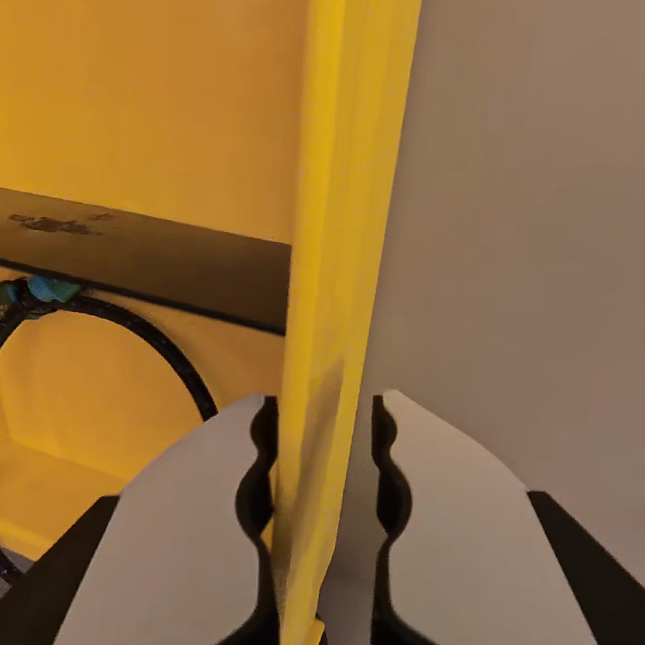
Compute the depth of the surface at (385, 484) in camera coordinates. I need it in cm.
9.9 centimeters
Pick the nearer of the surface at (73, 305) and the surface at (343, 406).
the surface at (343, 406)
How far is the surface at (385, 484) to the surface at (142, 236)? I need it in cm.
12.2 centimeters
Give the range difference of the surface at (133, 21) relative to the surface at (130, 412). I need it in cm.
-4.6 centimeters
